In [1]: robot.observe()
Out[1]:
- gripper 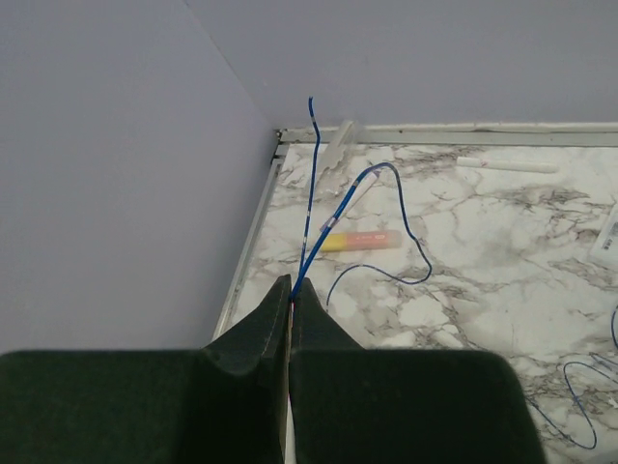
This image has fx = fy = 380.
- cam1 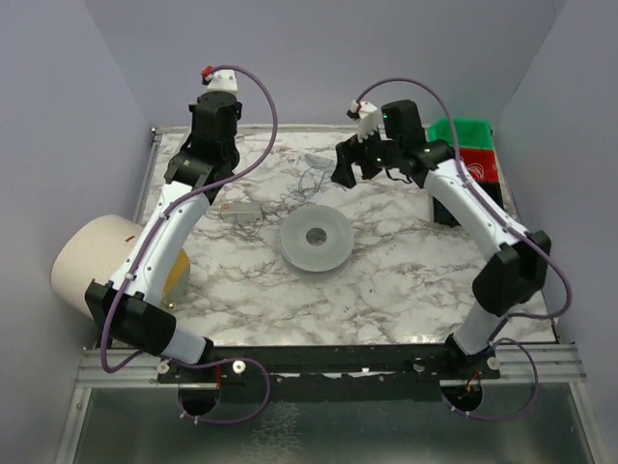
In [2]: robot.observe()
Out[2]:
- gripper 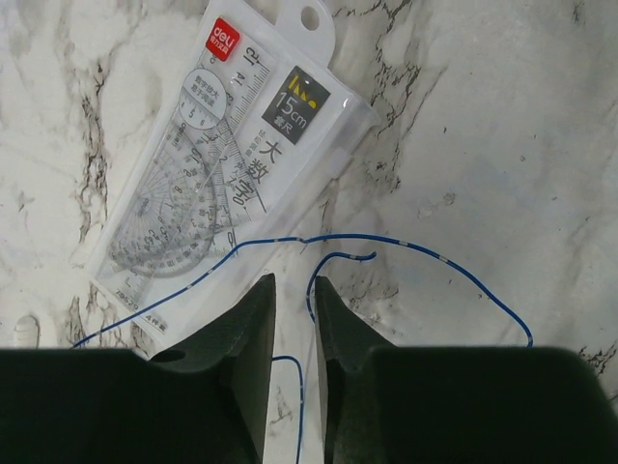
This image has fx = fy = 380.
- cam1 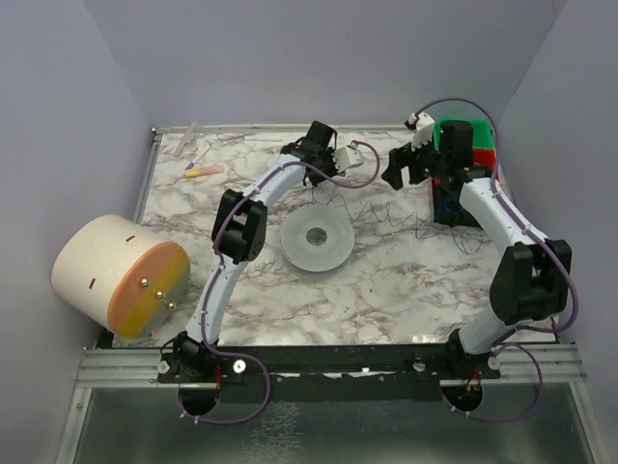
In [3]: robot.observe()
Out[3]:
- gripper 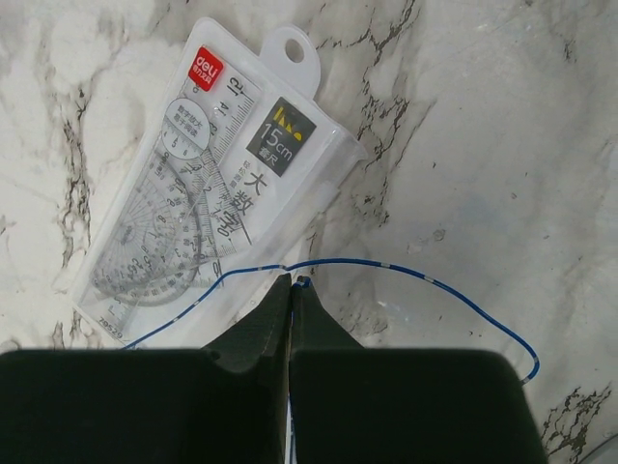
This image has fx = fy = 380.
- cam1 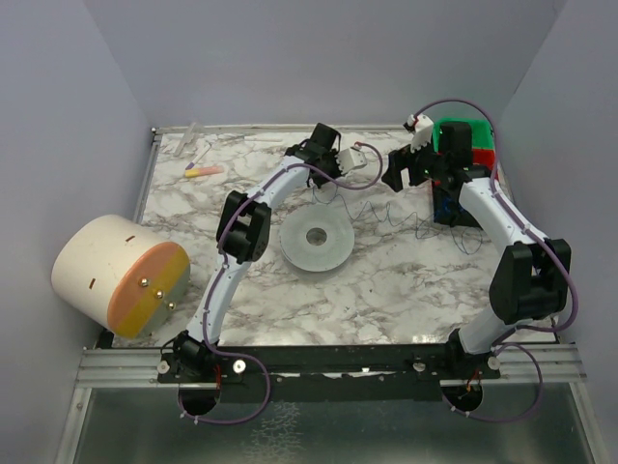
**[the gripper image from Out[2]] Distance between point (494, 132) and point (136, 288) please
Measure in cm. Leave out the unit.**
19.5

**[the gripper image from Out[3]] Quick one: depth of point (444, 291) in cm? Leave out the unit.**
14.6

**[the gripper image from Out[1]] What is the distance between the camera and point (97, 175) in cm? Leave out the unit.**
40.5

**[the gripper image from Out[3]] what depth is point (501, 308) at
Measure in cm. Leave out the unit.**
14.1

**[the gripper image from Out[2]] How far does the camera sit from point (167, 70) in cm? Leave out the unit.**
17.2

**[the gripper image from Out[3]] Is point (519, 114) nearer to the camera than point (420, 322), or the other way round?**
point (519, 114)

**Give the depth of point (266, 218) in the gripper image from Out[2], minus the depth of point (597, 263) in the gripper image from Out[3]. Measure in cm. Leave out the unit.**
4.7

